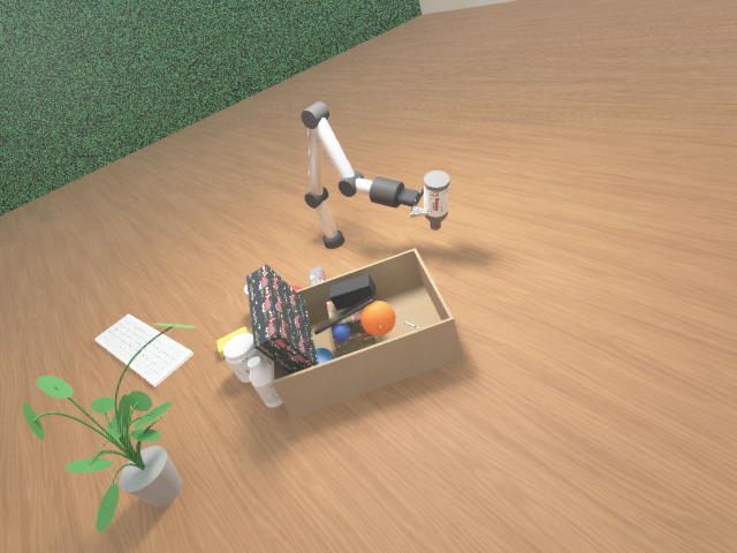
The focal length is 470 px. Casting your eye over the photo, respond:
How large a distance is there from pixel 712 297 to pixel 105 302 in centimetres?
186.6

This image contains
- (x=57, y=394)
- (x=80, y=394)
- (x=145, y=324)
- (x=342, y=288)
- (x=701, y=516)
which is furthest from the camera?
(x=145, y=324)

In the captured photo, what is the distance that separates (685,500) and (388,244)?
99.3 centimetres

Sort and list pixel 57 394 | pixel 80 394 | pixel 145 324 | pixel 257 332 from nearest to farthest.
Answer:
pixel 57 394
pixel 257 332
pixel 80 394
pixel 145 324

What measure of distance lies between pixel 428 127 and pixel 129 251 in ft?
4.852

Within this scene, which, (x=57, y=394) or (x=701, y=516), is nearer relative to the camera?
(x=701, y=516)

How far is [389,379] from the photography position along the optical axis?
1.019m

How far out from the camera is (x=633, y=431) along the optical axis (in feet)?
2.593

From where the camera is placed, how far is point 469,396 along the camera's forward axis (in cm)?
94.2

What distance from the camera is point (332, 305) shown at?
3.926 feet

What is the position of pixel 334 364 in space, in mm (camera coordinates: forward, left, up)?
(966, 70, -183)

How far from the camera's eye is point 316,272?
4.600 feet

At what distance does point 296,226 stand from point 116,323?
2.301 feet

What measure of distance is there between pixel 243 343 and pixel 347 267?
437mm

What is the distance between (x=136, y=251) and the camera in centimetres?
204.3

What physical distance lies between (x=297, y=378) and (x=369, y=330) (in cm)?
19.1

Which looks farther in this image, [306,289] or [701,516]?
[306,289]

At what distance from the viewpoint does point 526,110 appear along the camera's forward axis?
2.030 meters

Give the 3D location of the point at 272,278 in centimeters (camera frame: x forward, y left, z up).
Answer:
(106.4, 22.0, -0.4)

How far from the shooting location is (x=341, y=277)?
120.4cm

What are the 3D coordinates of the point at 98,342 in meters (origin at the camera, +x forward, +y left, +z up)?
(1.504, 0.871, -0.214)

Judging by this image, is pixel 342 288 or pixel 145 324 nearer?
pixel 342 288

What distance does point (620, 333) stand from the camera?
3.140ft
